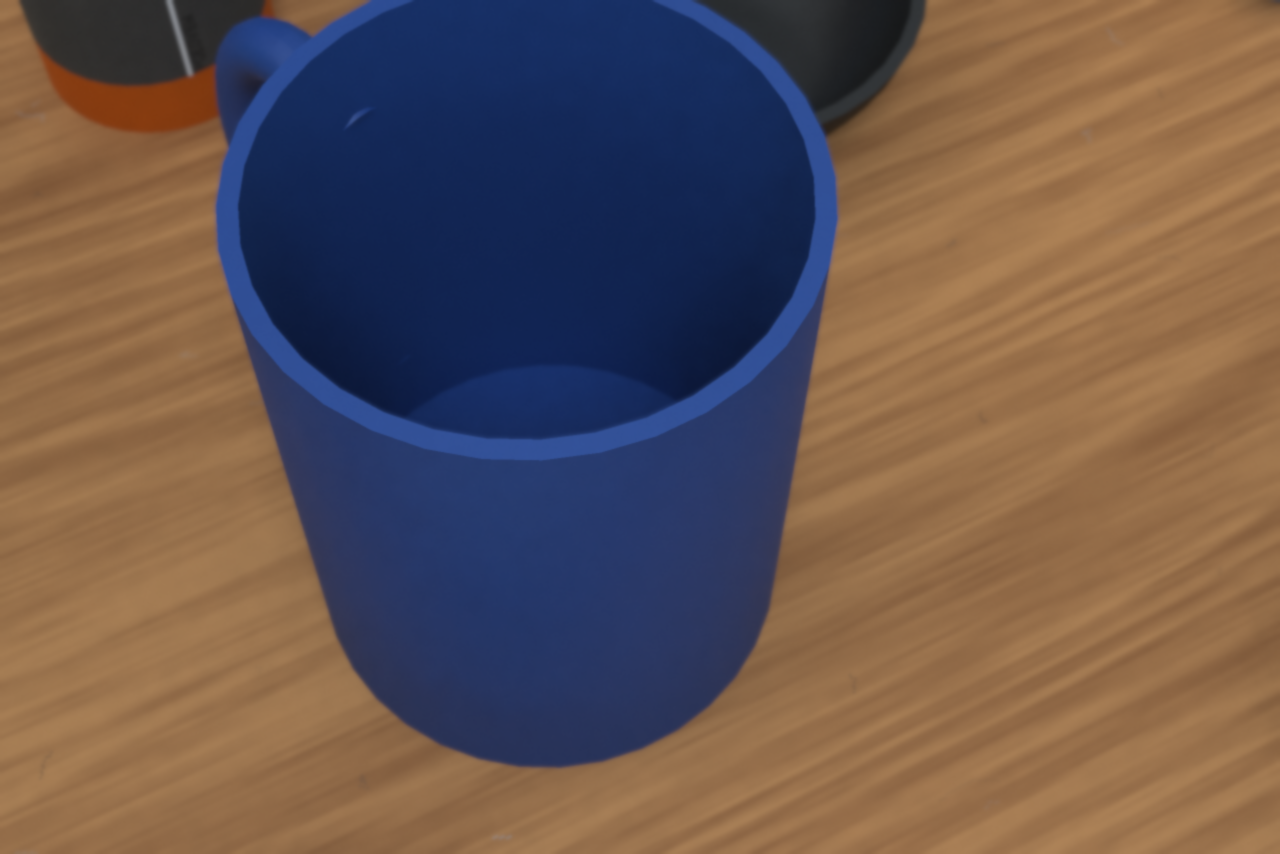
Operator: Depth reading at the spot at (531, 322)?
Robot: 13.6 inches.
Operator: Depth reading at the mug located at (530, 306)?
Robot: 13.4 inches.
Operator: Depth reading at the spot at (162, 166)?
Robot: 15.2 inches.
